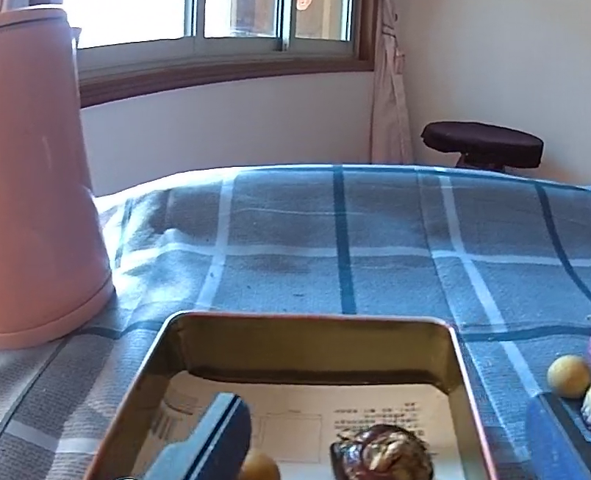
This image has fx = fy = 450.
Comparing the tin located at (476, 442) and pixel (70, 464), the smaller distance from the camera belongs to the tin located at (476, 442).
Along the camera's viewing axis, pixel (176, 420) is 215 mm out.
Pixel (476, 28) has a depth from the camera of 2179 mm.
In the real scene, pixel (531, 38) and pixel (176, 420) are separated by 2546 mm, point to point.
The estimated depth of pixel (545, 370) from the camera is 240 mm.
The scene depth at pixel (531, 38) is 2036 mm.
The segment joining the tin located at (476, 442) and pixel (234, 198) has a length of 310 mm.
